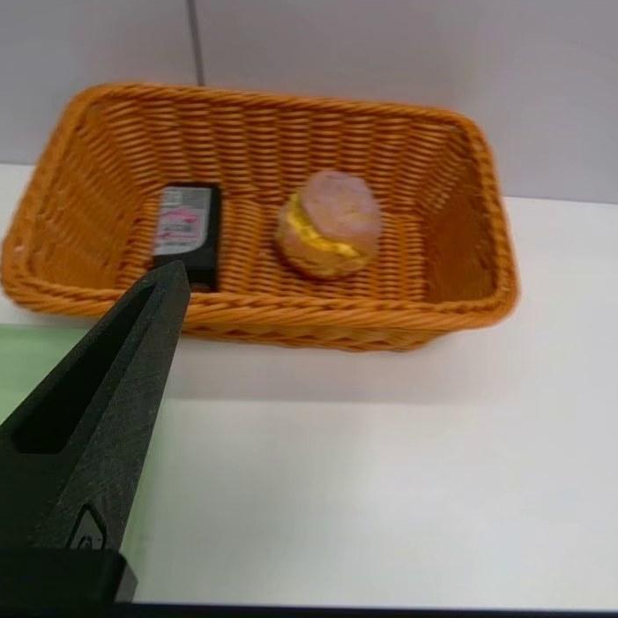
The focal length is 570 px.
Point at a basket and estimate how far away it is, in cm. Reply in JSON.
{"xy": [145, 136], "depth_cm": 42.2}
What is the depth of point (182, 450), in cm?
34.7
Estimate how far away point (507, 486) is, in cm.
35.5
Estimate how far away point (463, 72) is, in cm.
41.4
